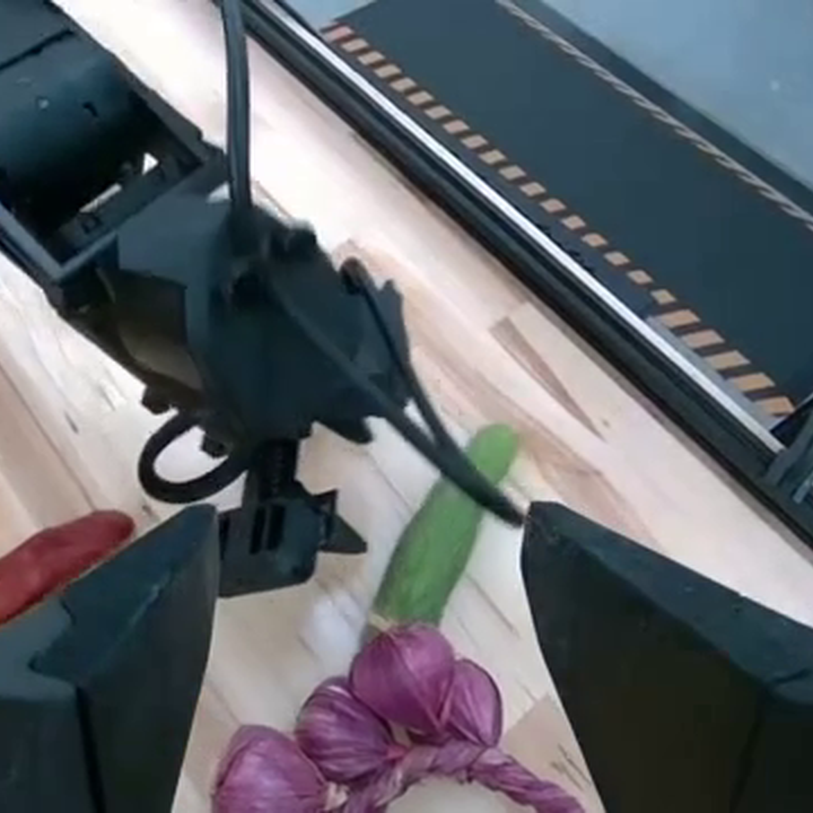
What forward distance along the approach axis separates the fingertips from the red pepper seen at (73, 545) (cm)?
That'd be 25.3 centimeters.
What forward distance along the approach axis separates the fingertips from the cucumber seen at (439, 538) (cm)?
About 26.2 centimeters along the axis.
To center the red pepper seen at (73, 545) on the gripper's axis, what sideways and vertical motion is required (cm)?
Aligning the claw with the red pepper seen at (73, 545) in the tool frame takes 13.7 centimeters left and 14.9 centimeters down.
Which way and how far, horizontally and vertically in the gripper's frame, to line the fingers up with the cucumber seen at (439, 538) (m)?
The in-plane displacement from the gripper axis to the cucumber seen at (439, 538) amounts to 0.062 meters right and 0.149 meters down.
